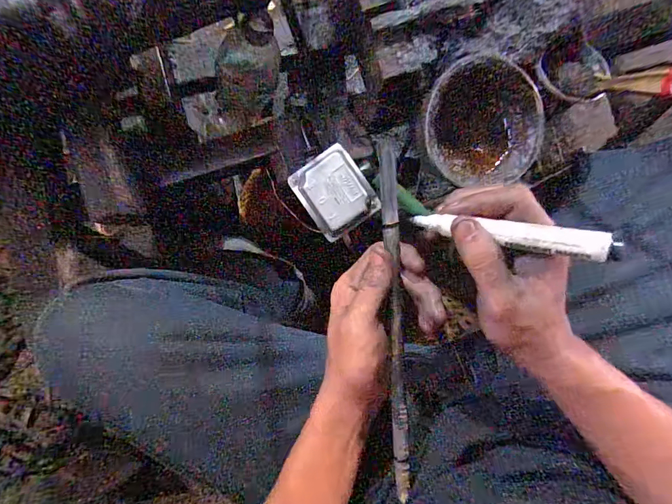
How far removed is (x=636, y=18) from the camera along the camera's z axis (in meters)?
0.462

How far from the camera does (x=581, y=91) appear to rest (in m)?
0.411

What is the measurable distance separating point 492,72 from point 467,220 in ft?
0.733

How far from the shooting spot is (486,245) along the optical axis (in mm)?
242

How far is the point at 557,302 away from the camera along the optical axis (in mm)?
249

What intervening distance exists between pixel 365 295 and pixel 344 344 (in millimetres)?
39

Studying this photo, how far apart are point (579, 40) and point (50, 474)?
1.394m

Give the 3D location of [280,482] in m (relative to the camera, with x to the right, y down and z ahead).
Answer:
(-0.044, 0.183, 0.304)

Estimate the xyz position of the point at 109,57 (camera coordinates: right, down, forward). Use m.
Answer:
(-0.263, -0.226, 0.444)

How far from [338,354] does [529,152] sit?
29.2cm

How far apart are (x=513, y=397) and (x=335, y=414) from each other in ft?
0.462

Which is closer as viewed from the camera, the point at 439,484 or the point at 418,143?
the point at 439,484

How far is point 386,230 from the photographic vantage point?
0.927 feet

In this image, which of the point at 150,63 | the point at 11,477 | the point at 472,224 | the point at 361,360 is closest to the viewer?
the point at 472,224

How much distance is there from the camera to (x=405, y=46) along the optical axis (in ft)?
1.216

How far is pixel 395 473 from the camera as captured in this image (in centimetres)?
31.1

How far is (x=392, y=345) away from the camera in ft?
0.975

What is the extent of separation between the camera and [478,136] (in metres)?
0.405

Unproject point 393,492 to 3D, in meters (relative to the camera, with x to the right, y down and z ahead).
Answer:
(0.047, 0.194, 0.308)

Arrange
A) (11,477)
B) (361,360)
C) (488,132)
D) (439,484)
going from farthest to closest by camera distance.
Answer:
(11,477), (488,132), (439,484), (361,360)

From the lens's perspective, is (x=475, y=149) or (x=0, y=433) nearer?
(x=475, y=149)

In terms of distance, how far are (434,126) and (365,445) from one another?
1.000 ft
